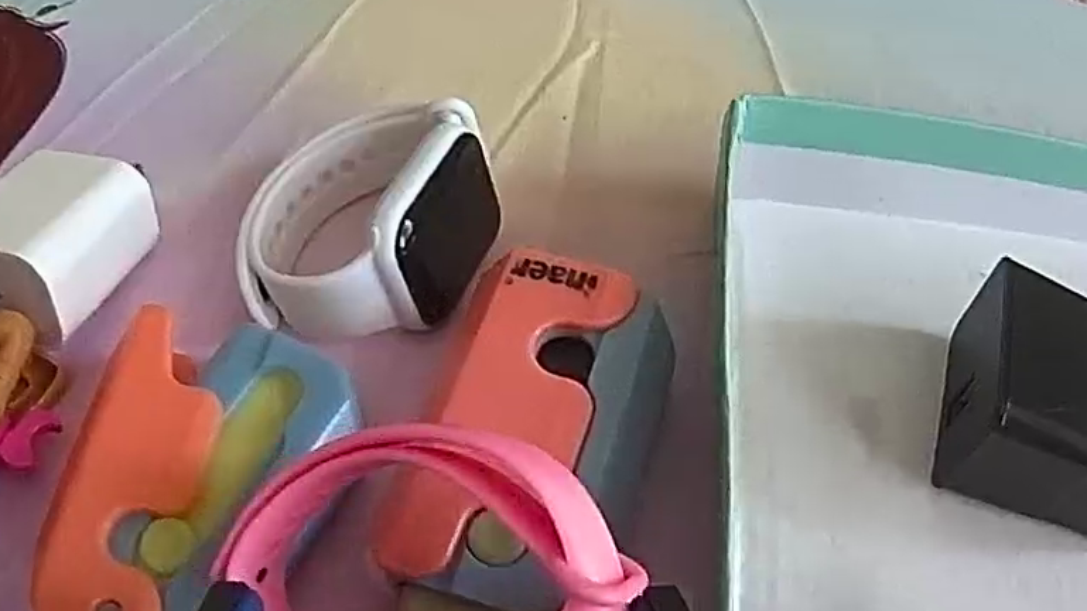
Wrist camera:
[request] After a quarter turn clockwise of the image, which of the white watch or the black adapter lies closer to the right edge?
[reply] the white watch
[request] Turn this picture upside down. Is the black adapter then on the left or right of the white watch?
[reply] left
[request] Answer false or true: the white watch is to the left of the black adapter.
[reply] true
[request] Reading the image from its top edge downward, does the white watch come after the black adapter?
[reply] no
